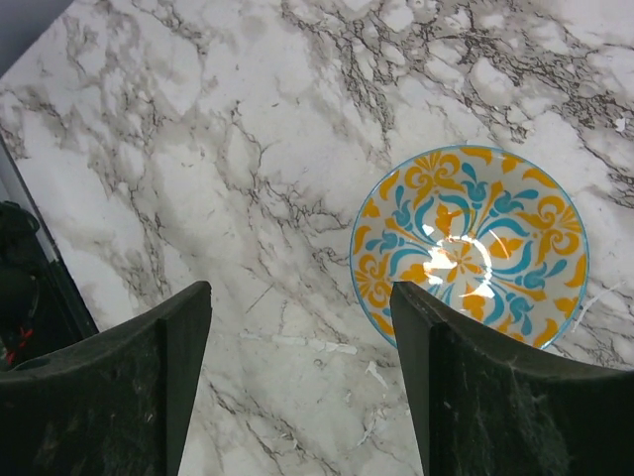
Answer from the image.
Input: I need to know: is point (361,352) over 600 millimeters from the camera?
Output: nope
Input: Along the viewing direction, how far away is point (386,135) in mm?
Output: 288
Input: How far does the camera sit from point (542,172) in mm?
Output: 201
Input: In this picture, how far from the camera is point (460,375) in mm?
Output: 81
